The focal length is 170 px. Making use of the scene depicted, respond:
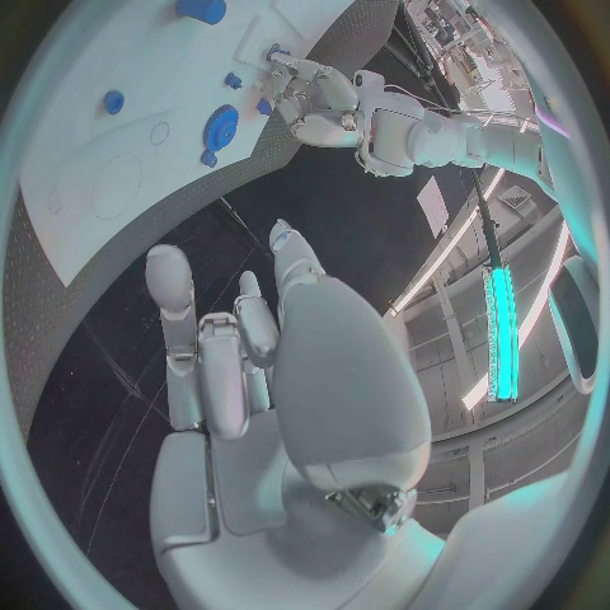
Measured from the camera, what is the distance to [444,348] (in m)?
2.183

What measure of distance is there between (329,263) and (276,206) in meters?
0.426

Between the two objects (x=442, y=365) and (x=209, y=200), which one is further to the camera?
(x=442, y=365)

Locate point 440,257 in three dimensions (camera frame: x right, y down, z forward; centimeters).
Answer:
(202.0, -54.0, 194.0)

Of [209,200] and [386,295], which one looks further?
[386,295]

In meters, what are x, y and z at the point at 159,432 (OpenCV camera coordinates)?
(-0.542, 0.398, 0.455)

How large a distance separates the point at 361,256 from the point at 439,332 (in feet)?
7.603

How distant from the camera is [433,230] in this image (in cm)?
96.5

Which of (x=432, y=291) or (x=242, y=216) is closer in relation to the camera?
(x=242, y=216)

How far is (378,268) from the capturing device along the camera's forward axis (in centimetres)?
107.2

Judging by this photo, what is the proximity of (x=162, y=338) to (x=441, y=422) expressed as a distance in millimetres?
3119

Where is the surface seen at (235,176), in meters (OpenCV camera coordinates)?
(-0.157, -0.252, 0.358)

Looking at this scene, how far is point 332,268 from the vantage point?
41.67 inches

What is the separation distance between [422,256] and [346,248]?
60.1cm

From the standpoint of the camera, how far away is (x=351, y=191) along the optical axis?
903mm

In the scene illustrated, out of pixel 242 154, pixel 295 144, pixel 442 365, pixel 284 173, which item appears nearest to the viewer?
pixel 242 154

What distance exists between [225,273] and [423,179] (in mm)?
1332

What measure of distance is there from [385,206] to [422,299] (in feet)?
8.026

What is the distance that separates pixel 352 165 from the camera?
0.842 m

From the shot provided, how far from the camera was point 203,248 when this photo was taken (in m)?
0.722

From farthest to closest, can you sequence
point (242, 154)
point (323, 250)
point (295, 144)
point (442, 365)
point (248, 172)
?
point (442, 365) > point (323, 250) > point (295, 144) > point (248, 172) > point (242, 154)

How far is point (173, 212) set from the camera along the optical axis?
0.230 meters

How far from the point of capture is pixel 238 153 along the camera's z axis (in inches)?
11.32
